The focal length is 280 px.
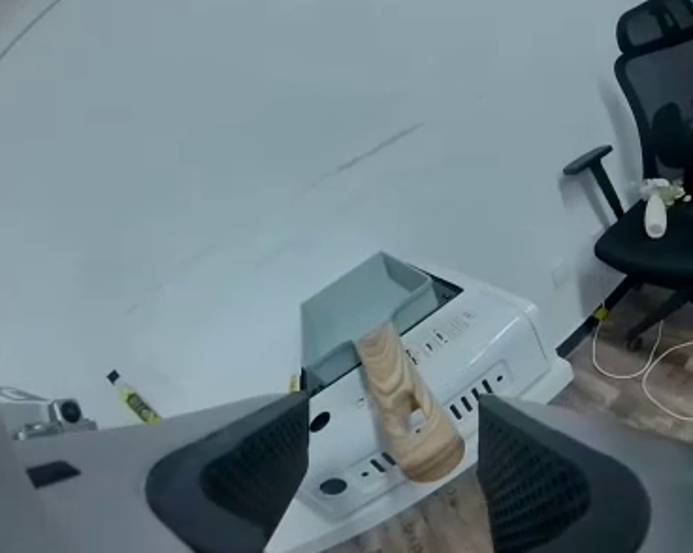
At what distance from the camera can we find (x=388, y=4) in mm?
658

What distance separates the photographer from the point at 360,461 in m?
0.208

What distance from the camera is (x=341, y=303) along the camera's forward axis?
470mm

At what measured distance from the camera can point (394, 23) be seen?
2.209 ft

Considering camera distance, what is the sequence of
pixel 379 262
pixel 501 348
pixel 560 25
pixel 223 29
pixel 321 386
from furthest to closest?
pixel 560 25
pixel 223 29
pixel 379 262
pixel 321 386
pixel 501 348

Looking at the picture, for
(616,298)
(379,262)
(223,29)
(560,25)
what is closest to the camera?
(379,262)

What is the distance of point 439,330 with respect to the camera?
0.828 feet

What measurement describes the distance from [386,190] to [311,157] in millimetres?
229

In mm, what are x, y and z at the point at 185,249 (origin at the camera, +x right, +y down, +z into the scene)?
(-443, -70, 743)

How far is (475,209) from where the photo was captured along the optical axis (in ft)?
2.683

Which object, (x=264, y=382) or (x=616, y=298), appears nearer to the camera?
(x=264, y=382)

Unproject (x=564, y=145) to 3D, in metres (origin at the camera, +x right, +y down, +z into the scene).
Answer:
(0.801, -0.486, 0.813)

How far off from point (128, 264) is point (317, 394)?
756 millimetres

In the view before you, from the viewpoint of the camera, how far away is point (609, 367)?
821 millimetres

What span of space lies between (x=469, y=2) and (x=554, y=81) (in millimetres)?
435

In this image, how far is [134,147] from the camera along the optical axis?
0.669m

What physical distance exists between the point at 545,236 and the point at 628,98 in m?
0.711

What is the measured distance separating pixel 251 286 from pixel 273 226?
177mm

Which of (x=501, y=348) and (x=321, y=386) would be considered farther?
(x=321, y=386)

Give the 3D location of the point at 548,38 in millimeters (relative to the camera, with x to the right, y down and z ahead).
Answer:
(759, -925, 719)

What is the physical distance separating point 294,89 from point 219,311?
649 mm

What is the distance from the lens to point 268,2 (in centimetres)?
62.3

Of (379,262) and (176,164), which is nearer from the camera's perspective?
(379,262)
